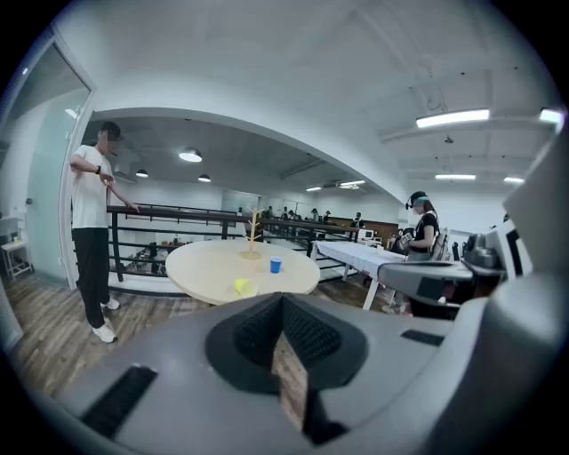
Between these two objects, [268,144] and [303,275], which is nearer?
[303,275]

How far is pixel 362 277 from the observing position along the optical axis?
8.122 feet

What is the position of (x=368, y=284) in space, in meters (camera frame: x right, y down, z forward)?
(1.613, 1.080, 2.177)

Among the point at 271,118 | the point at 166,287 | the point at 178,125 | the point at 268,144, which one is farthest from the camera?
the point at 268,144

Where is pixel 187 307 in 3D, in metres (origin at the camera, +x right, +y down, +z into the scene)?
(-1.012, 0.847, 1.112)

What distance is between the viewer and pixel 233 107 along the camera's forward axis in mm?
1212

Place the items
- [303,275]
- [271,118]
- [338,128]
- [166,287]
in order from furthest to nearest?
[338,128] > [271,118] > [166,287] > [303,275]

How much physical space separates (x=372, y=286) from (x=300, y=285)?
3.009 feet

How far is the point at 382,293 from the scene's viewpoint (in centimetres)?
183.3

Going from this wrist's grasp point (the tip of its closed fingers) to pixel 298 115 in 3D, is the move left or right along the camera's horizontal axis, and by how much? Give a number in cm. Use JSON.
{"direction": "right", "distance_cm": 21.3}

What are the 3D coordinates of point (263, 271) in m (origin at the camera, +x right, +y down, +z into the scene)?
(-0.105, 0.236, 0.700)

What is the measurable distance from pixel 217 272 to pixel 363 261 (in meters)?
1.212

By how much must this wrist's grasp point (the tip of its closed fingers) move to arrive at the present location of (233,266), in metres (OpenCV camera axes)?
(-0.283, 0.159, 0.593)

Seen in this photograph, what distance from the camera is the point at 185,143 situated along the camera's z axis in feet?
11.264

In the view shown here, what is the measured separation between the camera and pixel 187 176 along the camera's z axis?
435.3cm

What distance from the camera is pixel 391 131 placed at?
2349mm

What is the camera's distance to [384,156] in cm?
292.5

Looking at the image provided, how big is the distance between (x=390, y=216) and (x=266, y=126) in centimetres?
548.2

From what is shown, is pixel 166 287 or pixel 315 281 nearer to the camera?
pixel 315 281

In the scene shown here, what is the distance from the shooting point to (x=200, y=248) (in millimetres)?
892

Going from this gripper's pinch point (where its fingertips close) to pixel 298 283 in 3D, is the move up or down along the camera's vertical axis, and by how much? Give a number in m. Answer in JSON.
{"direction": "down", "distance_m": 0.215}

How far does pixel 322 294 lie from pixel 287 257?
1.203 metres

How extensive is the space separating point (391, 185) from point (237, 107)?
4132 millimetres

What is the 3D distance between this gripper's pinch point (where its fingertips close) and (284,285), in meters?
0.517

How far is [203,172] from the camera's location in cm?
463.6

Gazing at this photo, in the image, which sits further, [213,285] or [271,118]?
[271,118]

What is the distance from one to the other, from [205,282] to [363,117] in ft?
12.475
